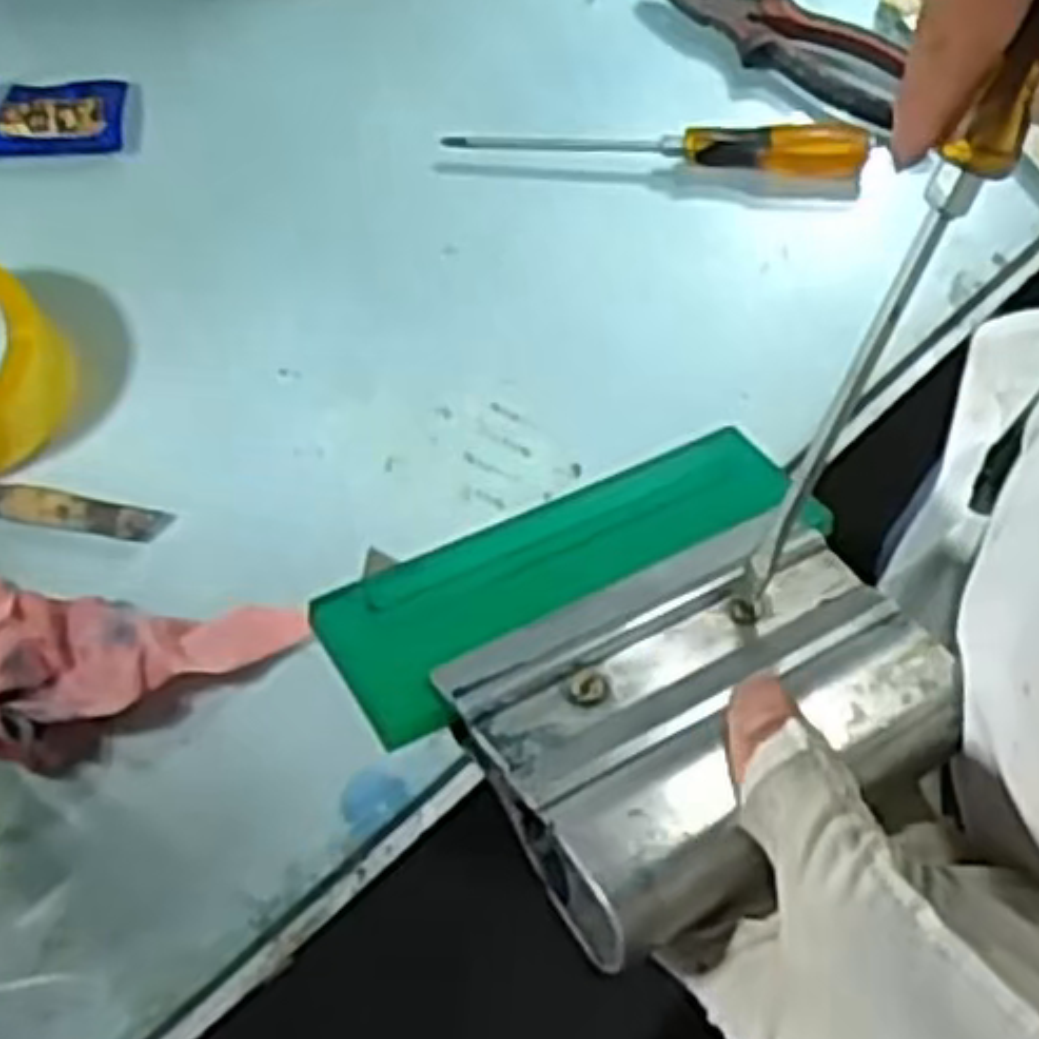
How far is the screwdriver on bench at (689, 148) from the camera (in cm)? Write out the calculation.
Endpoints: (441, 145), (872, 145)
Actual span ≈ 24.8 cm
Apparent span = 872 - 441 = 431 px
Focal length ≈ 1410 px
Depth = focal length * actual span / apparent span = 1410 * 24.8 / 431 = 81.1 cm
